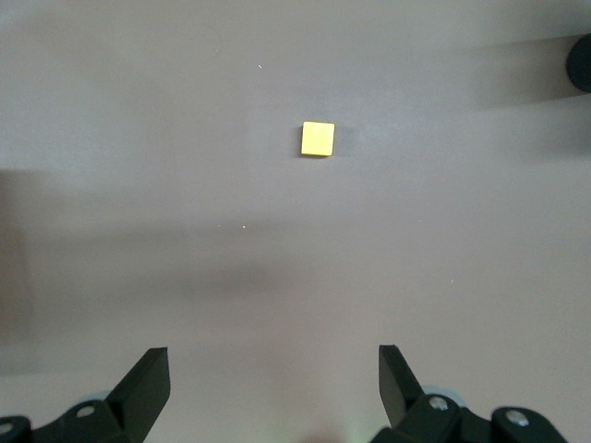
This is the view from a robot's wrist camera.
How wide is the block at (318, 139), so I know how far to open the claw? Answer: around 5.4 centimetres
